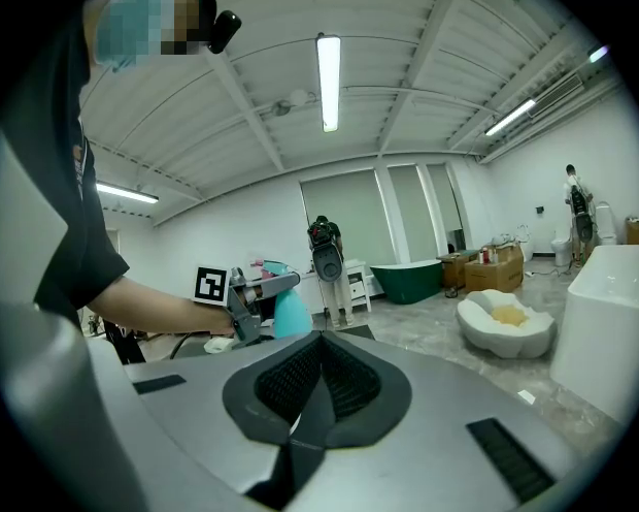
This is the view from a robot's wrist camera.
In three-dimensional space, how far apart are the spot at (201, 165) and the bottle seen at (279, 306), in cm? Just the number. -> 307.1
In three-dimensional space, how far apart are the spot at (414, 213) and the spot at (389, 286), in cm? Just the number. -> 167.0
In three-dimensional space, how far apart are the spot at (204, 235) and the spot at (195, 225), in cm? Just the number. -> 39.7
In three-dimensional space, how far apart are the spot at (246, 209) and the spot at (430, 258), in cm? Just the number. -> 389.8
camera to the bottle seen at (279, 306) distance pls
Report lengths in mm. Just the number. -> 301
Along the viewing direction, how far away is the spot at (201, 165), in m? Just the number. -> 2.048
